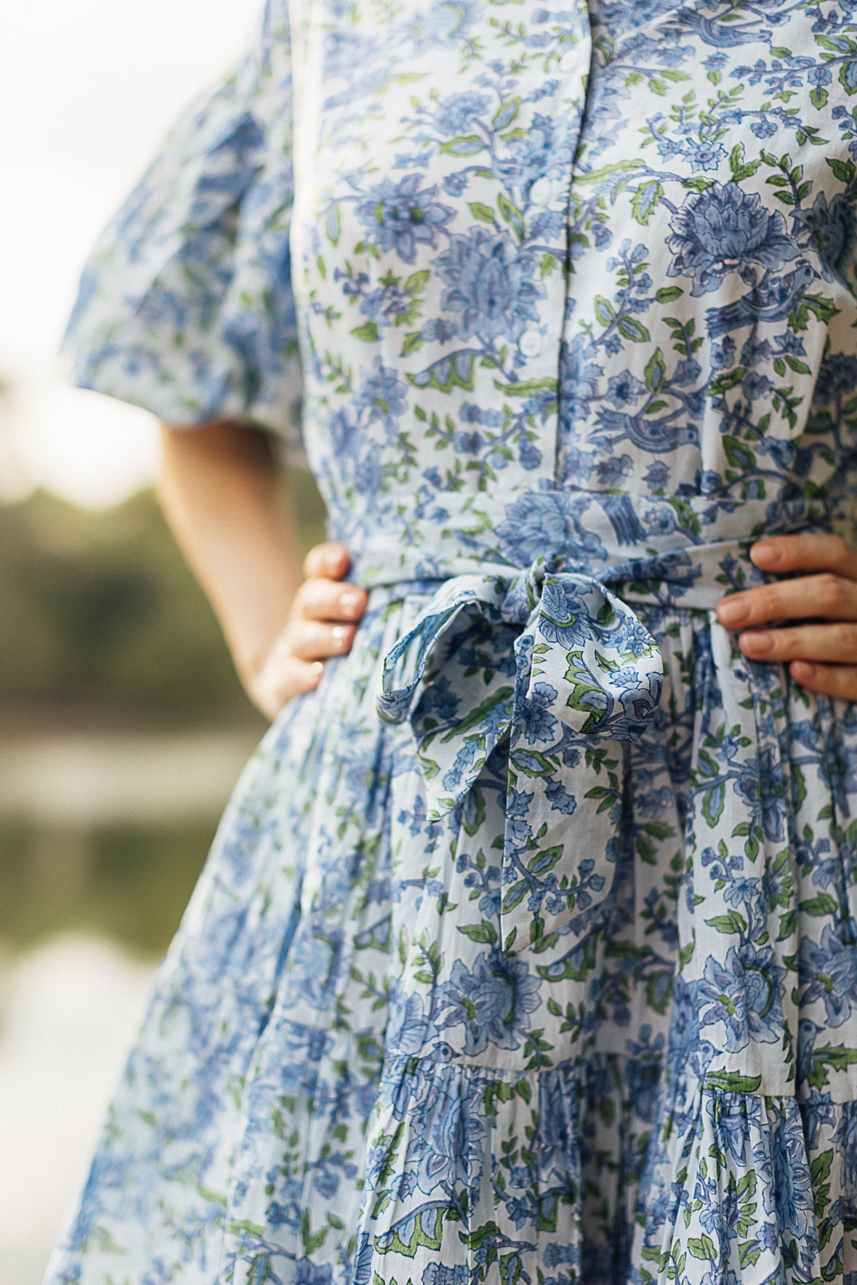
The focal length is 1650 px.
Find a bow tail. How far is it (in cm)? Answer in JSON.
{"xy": [454, 686], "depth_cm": 86.2}
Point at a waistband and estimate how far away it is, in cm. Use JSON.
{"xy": [578, 540], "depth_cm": 88.5}
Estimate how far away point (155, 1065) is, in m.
0.961
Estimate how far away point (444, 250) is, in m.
0.891
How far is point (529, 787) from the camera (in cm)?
82.5
